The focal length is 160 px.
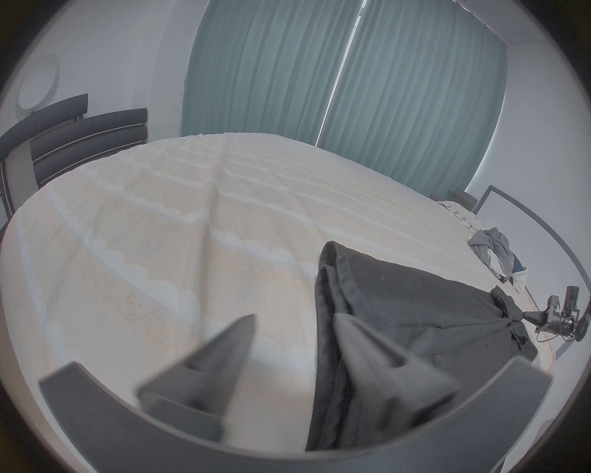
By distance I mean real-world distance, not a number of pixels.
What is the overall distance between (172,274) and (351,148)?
1.59 meters

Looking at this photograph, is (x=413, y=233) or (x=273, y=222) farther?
(x=413, y=233)

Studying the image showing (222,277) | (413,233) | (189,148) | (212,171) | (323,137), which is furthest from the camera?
(323,137)

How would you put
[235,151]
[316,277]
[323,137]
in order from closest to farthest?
[316,277] → [235,151] → [323,137]

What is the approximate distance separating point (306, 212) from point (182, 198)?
0.16 meters

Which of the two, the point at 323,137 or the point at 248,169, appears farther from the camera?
the point at 323,137

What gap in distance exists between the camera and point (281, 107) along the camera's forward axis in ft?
4.03

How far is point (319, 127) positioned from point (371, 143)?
0.49 meters

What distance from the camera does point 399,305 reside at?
0.461 feet

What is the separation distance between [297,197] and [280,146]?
50.9 cm

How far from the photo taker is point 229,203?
18.6cm

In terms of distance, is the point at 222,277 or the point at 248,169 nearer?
the point at 222,277

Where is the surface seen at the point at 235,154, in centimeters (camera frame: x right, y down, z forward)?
(-14.9, -21.0, 37.1)

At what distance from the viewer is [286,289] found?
0.12 metres

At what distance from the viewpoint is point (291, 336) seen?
9.2 cm

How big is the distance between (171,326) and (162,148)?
41.4 centimetres

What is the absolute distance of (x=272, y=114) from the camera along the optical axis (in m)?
1.28

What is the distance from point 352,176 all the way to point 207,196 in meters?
0.51

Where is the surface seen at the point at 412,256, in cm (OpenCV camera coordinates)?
(18.7, 3.2, 21.7)

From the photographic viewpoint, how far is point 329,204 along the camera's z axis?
269 mm

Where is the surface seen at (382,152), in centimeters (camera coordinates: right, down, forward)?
(81.8, -77.5, 126.0)

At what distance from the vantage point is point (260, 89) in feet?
3.78

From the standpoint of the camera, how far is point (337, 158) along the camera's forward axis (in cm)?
88.8
